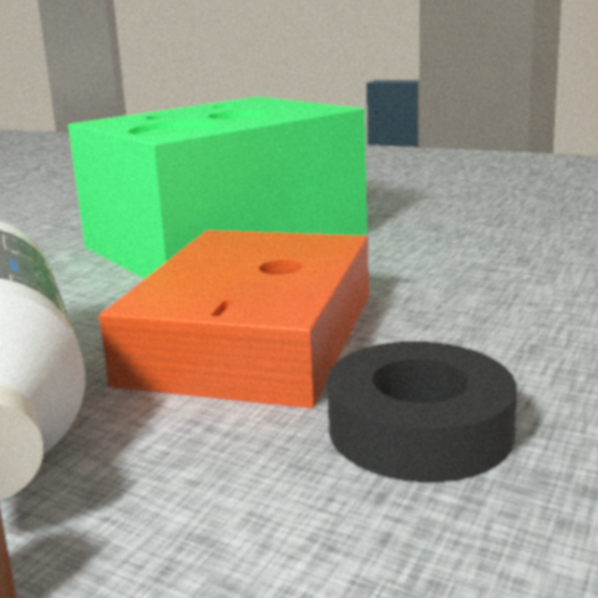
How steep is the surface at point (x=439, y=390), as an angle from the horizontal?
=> 90°
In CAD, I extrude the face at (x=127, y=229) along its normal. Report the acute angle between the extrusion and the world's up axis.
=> 90°
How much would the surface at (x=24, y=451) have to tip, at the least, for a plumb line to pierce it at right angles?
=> 90°
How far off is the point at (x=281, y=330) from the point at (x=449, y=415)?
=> 7 cm
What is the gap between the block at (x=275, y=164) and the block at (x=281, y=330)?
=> 1 cm
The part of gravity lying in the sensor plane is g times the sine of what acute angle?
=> 68°
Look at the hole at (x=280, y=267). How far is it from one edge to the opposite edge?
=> 2 cm
